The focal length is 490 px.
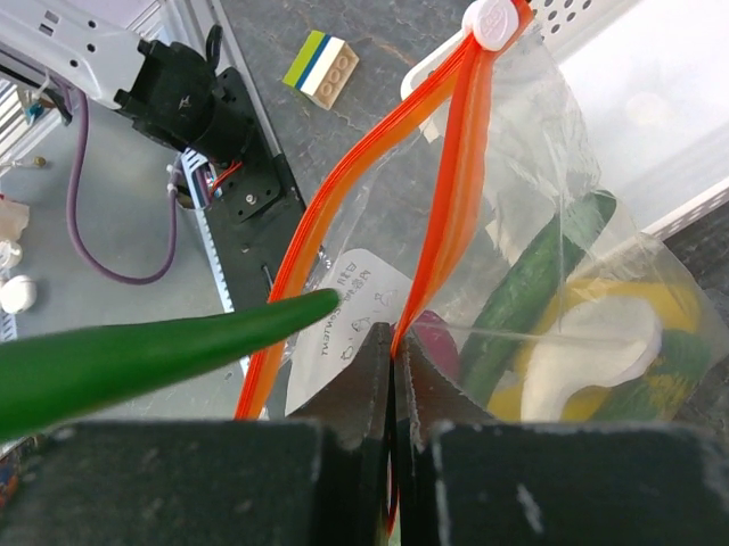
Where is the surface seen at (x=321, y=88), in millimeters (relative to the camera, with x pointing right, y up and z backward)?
(-42, 187, -502)

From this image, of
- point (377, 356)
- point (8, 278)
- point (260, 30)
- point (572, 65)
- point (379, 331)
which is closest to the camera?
point (377, 356)

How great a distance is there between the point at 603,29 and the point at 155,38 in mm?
578

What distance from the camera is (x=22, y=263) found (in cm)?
72.4

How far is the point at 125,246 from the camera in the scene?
62.6 centimetres

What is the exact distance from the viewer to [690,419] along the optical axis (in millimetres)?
315

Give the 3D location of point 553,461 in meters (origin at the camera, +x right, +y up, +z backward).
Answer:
(0.013, -0.013, -0.032)

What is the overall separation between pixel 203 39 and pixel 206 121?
0.216 m

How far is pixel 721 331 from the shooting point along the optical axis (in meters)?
0.311

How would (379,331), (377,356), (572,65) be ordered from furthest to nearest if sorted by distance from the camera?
(572,65) → (379,331) → (377,356)

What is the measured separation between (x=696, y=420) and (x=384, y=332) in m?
0.295

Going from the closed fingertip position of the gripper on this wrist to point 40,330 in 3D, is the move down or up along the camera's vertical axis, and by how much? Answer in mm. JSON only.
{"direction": "down", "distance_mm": 58}

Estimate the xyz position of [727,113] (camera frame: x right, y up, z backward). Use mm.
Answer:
(265, 117, -339)

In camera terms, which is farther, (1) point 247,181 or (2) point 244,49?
(2) point 244,49

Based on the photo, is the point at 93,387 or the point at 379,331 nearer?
the point at 93,387

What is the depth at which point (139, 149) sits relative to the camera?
2.148 feet

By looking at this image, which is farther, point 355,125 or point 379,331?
point 355,125

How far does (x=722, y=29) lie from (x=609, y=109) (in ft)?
0.315

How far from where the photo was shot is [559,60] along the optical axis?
0.409 meters

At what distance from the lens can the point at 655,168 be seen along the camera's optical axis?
355 millimetres

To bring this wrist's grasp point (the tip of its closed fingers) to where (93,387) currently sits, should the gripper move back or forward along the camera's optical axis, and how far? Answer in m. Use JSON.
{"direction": "back", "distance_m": 0.063}

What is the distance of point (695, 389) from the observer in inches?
12.27

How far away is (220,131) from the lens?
1.687 feet

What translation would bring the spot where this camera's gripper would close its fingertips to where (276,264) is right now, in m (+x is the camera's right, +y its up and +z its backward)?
(-0.097, 0.026, -0.357)

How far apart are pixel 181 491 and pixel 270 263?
0.486 metres

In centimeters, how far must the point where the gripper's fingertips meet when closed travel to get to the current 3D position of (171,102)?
39.0

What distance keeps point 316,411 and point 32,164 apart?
33.62 inches
